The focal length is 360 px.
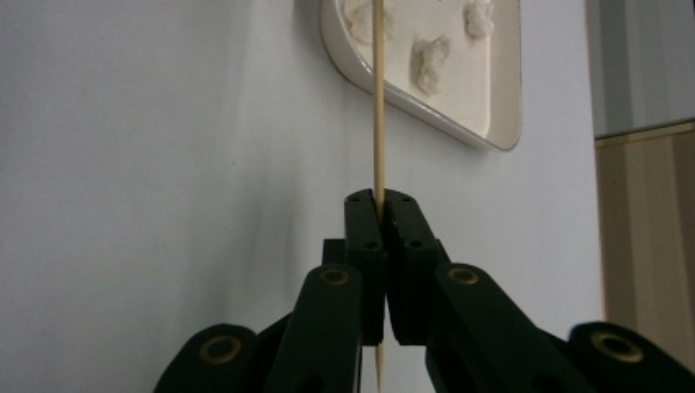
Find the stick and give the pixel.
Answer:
(377, 99)

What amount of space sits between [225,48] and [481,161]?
163mm

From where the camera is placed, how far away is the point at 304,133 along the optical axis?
13.2 centimetres

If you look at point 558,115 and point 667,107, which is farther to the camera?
point 667,107

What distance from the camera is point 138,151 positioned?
95 mm

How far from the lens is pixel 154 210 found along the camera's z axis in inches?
3.78

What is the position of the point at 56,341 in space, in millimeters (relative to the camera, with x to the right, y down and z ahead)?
(-65, 33, 80)

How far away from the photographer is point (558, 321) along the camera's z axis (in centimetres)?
27.6

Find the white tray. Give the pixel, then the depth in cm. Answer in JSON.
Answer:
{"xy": [482, 90], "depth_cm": 22.4}

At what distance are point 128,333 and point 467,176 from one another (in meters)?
0.179

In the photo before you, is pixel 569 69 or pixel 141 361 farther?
pixel 569 69

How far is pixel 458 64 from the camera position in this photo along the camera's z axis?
207 mm

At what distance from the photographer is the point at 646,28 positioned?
1.128 m

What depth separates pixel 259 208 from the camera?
11.7 cm

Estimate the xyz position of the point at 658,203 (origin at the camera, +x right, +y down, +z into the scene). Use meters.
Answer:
(0.946, 0.024, 1.075)

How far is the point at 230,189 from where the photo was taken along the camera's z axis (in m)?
0.111

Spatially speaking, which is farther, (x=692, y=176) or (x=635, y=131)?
(x=635, y=131)

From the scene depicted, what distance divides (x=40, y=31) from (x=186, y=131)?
0.125 ft

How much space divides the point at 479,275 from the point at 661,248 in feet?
4.491
